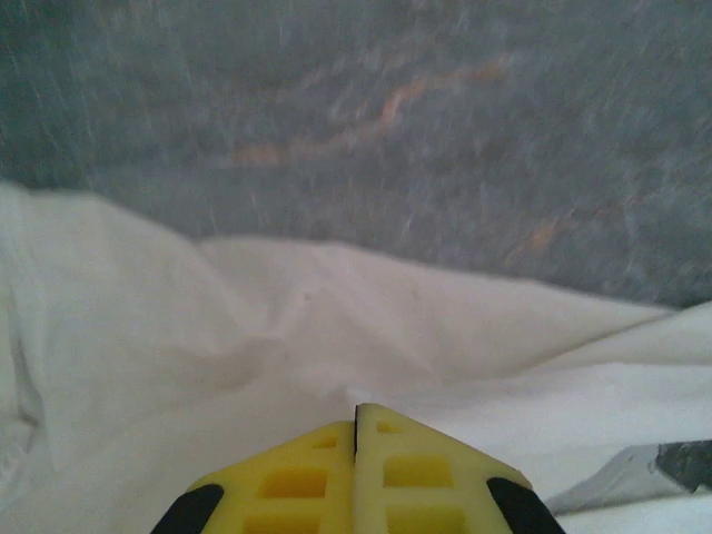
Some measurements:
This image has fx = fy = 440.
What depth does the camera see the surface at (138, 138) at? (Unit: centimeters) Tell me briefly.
The camera is 21.2 cm from the surface at (138, 138).

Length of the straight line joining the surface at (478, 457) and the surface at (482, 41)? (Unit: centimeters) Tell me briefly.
I get 25.1 cm.

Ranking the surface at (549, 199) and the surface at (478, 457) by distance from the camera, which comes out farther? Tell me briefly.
The surface at (549, 199) is the more distant one.

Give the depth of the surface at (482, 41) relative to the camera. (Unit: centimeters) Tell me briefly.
25.2 cm.

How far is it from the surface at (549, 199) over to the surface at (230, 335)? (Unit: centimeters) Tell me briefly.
~19.4 cm

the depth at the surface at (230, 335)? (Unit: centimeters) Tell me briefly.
21.6 cm, roughly.

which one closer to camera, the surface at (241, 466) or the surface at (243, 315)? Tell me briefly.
That's the surface at (241, 466).

